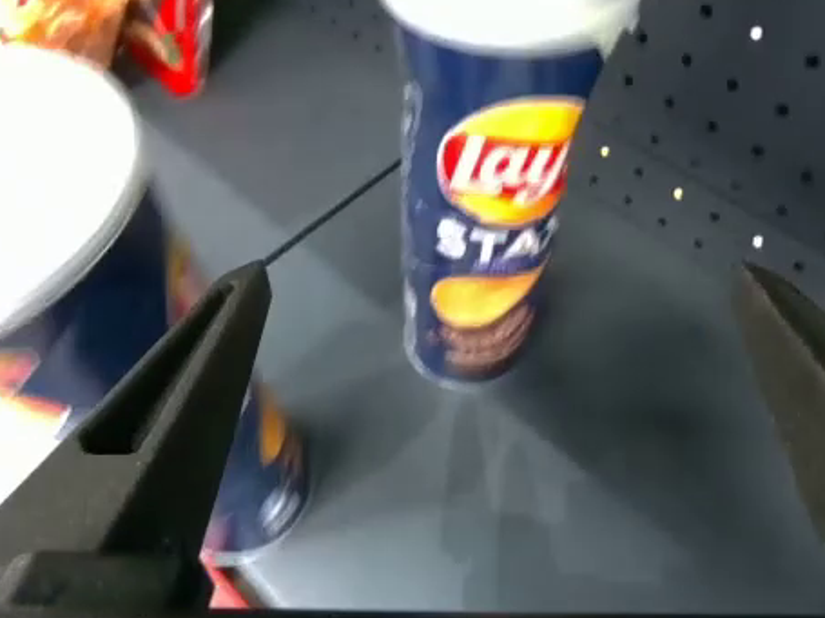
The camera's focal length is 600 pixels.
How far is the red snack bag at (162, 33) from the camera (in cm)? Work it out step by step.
Actual span ≈ 5.4 cm
Endpoints: (126, 30), (209, 37)
Span in pixels = √((209 - 126)² + (37 - 30)²) = 83 px
Depth = focal length × actual span / span in pixels = 600 × 5.4 / 83 = 39.0 cm
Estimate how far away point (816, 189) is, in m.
0.28
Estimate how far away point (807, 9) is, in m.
0.24
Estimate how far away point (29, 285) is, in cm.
8.5
